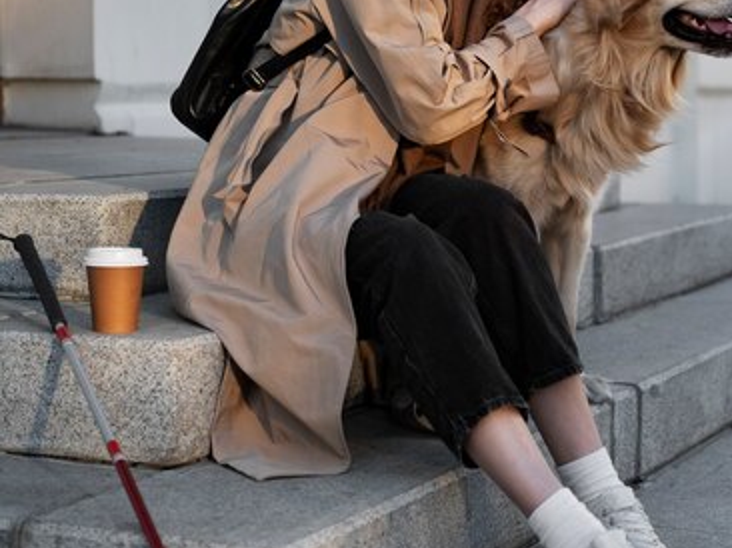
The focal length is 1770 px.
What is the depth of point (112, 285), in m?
3.289
